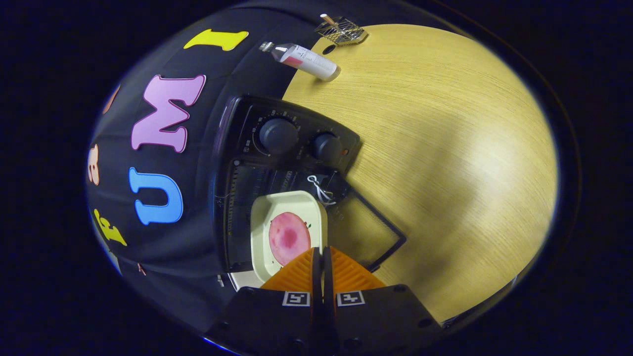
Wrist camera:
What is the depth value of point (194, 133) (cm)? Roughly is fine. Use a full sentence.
The estimated depth of point (194, 133) from the camera is 48 centimetres.
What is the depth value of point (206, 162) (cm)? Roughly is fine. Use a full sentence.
The estimated depth of point (206, 162) from the camera is 57 centimetres.
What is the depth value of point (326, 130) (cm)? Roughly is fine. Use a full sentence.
The estimated depth of point (326, 130) from the camera is 17 centimetres.
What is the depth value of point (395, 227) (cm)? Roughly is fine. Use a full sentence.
The estimated depth of point (395, 227) from the camera is 20 centimetres.
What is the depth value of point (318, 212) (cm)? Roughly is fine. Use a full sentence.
The estimated depth of point (318, 212) from the camera is 15 centimetres.
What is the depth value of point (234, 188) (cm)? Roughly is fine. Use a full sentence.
The estimated depth of point (234, 188) from the camera is 16 centimetres.
